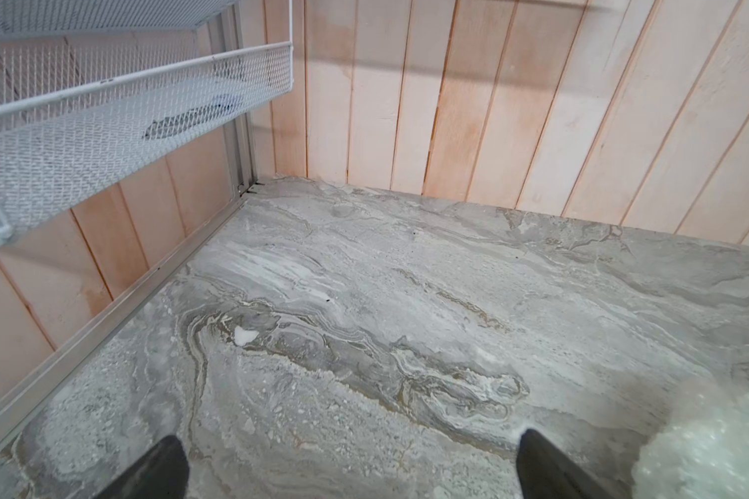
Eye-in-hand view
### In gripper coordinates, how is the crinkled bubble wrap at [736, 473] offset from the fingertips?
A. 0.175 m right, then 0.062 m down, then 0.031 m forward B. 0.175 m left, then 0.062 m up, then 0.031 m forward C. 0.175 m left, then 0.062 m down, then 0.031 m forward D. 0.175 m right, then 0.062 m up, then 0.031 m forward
A. 0.175 m right, then 0.062 m down, then 0.031 m forward

